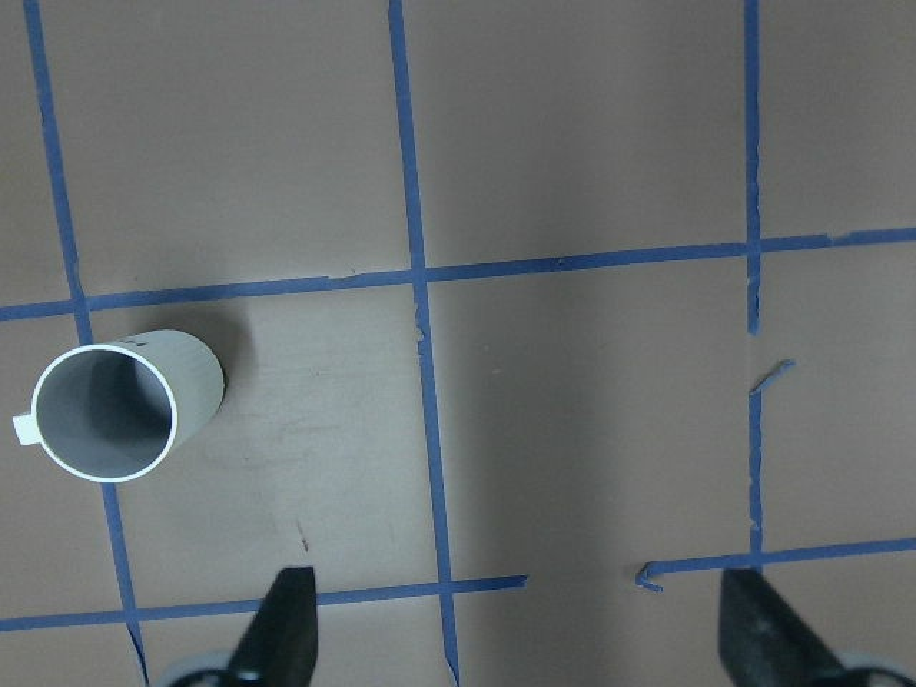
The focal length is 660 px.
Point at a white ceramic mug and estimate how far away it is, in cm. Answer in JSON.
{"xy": [116, 404], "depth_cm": 46.0}
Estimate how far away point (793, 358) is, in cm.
48.5
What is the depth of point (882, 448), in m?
0.499
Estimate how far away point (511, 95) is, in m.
0.450
